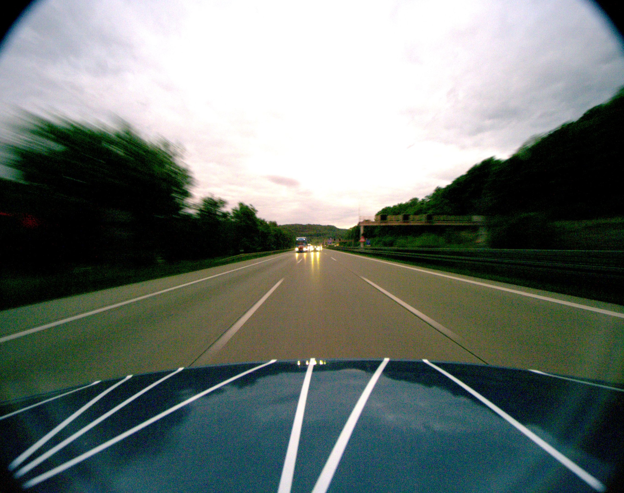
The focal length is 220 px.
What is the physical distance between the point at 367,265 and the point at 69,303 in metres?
15.7

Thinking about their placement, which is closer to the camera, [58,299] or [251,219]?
[58,299]

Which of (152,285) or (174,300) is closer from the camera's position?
(174,300)

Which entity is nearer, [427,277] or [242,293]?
[242,293]

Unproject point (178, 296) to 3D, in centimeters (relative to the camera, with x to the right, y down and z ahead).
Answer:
(-488, 170, 790)

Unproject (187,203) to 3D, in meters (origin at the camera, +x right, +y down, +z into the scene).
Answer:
(-13.01, -4.65, 22.61)

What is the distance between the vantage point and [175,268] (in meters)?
14.3

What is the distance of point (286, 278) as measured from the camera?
37.7 feet

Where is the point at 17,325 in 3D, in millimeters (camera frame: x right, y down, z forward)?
(-6954, 1804, 5152)

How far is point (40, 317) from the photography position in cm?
580

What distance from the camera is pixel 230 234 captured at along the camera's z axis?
3679 centimetres

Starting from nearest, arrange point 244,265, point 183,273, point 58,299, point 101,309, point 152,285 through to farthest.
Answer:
point 101,309 < point 58,299 < point 152,285 < point 183,273 < point 244,265

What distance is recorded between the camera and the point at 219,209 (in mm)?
29030

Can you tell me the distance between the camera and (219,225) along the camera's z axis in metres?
30.6

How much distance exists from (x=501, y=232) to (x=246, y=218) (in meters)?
52.5

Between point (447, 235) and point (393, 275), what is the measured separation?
189ft

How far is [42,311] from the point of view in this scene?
6353 mm

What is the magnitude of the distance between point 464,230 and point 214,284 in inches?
2693

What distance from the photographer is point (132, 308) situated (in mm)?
6401

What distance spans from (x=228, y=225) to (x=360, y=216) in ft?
76.9

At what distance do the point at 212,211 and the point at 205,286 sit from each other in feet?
73.2

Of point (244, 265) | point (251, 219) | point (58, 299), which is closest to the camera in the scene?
point (58, 299)

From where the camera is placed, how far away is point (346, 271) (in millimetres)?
13626
